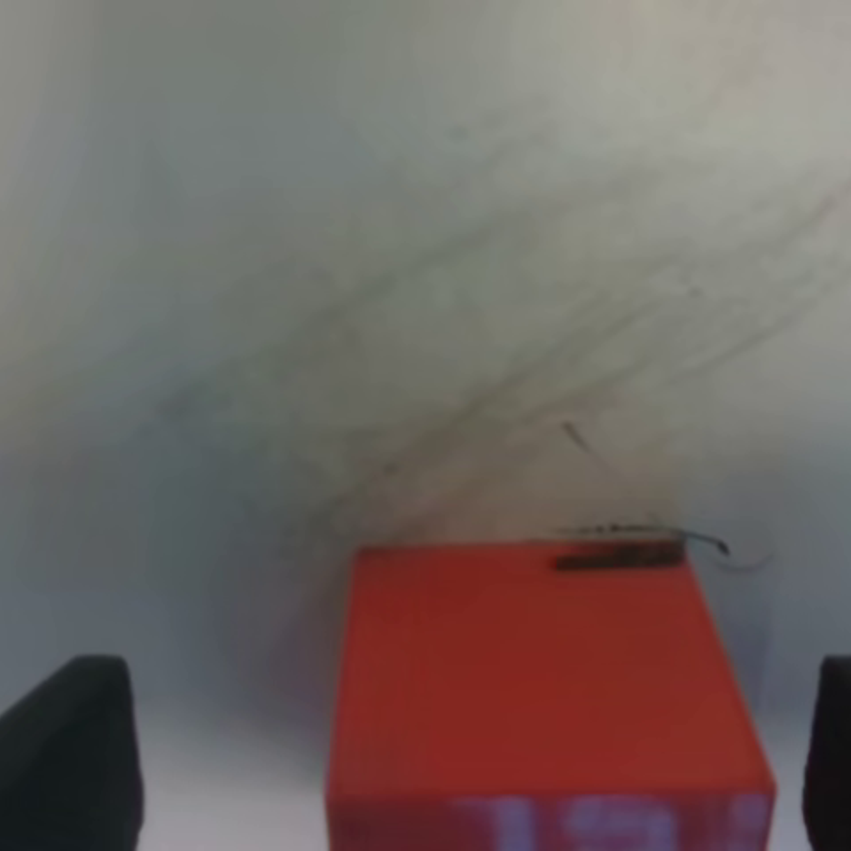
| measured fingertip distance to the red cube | 1.7 cm. |
